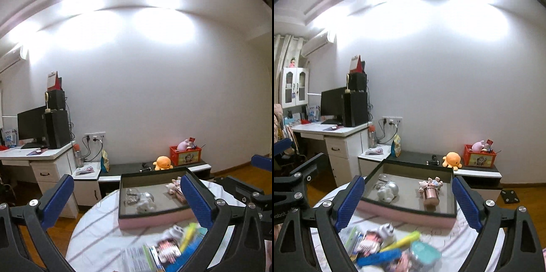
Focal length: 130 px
In terms of distance to the camera, which is greater: point (x=64, y=229) or point (x=113, y=166)? Answer in a sentence.
Point (x=113, y=166) is further.
In terms of distance to the camera, which is greater: point (x=147, y=230) or point (x=103, y=161)? Answer in a sentence.
Point (x=103, y=161) is further.
In terms of distance to the camera, which is greater: point (x=77, y=134) or point (x=88, y=197)? Answer in a sentence.
Point (x=77, y=134) is further.
Where along the depth axis is point (x=186, y=105), counting from the camera (meters)? Tell me briefly.
1.43 m, roughly.
